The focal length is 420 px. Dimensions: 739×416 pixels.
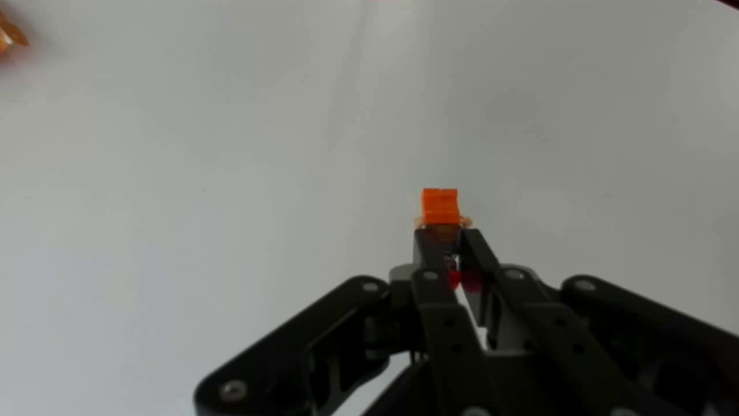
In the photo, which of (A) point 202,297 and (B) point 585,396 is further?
(A) point 202,297

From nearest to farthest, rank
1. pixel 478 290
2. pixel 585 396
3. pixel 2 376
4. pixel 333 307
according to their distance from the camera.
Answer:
pixel 585 396 → pixel 333 307 → pixel 478 290 → pixel 2 376

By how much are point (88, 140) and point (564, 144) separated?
0.241m

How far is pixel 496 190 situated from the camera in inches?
8.54

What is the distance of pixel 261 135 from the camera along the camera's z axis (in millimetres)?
212

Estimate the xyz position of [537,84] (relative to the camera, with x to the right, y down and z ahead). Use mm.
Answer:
(93, -72, 239)

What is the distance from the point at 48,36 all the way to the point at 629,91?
12.39 inches

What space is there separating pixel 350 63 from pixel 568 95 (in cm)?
12.4

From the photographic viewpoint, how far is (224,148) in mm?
208

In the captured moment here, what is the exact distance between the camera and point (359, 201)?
20.7 centimetres

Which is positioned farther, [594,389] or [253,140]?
[253,140]

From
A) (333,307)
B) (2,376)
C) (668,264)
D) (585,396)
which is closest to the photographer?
(585,396)

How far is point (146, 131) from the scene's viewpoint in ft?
0.676

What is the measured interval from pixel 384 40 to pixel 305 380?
7.79 inches

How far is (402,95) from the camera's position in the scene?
227 mm

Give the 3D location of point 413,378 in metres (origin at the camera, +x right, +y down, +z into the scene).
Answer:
(0.009, 0.035, 0.089)

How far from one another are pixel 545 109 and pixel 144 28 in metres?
0.220

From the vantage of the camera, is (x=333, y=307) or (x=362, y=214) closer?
(x=333, y=307)

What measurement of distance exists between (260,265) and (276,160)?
0.172ft

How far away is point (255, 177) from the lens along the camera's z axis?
205 mm

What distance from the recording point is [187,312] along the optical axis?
184mm

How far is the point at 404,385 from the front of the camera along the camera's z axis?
88 millimetres

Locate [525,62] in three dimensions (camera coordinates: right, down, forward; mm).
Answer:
(88, -85, 242)
